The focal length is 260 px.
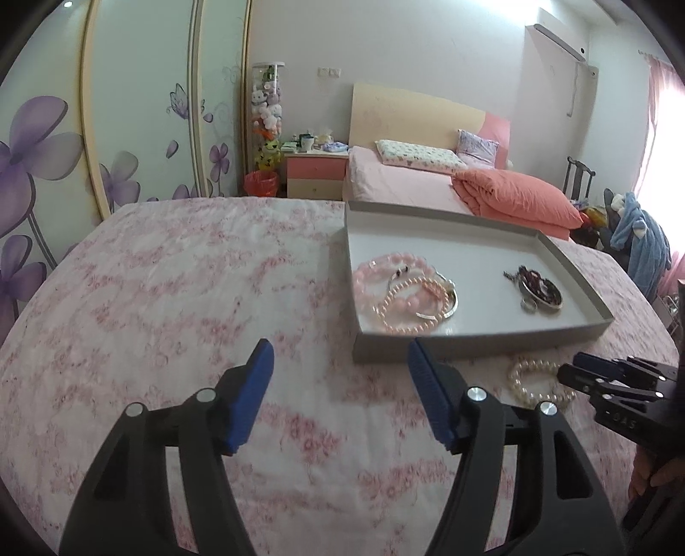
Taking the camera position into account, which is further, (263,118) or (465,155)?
(465,155)

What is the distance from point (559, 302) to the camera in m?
0.244

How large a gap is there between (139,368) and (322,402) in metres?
0.146

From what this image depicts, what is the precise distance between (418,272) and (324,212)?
17.4cm

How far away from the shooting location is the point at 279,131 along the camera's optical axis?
1.880 m

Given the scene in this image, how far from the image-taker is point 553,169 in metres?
2.066

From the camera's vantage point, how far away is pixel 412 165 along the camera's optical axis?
1.692 m

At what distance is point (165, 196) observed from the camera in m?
1.021

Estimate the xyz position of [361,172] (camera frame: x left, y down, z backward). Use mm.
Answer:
(-121, -655, -1526)

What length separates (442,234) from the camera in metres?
0.347

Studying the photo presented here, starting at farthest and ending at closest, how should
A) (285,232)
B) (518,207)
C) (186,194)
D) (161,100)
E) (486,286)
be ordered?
(186,194), (518,207), (161,100), (285,232), (486,286)

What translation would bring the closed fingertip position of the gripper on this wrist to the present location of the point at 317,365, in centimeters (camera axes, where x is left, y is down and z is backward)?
(1.7, 2.8, -5.1)

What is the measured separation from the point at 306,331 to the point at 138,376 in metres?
0.144

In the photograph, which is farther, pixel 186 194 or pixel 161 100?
pixel 186 194

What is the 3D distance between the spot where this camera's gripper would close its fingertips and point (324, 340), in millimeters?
71

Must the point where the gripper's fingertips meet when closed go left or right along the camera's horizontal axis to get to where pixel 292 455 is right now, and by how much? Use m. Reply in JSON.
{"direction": "left", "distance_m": 0.029}

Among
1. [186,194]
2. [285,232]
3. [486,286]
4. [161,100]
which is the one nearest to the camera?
[486,286]

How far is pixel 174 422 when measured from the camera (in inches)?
2.41

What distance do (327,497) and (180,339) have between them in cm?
16.0

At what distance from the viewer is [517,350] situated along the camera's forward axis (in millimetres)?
190

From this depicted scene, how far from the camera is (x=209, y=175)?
1.432 meters

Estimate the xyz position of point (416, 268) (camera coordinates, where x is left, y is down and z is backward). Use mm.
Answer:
(-78, -11, -264)

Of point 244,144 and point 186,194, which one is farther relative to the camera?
point 244,144

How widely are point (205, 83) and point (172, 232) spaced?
1449 mm

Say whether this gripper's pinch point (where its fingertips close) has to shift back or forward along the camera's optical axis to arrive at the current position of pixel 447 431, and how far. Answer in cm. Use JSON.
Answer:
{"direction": "back", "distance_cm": 6.6}

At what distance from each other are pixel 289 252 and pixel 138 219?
0.964 ft

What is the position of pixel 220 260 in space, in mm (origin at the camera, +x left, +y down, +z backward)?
(132, -20, -265)
